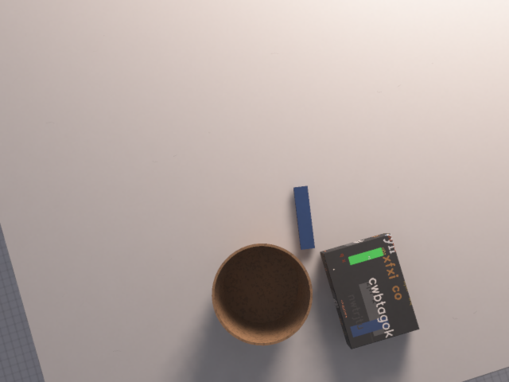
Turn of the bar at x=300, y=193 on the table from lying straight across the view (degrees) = 84
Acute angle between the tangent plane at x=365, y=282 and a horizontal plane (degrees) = 0
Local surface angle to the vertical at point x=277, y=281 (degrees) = 90
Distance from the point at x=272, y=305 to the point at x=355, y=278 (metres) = 0.097
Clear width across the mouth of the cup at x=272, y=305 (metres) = 0.092
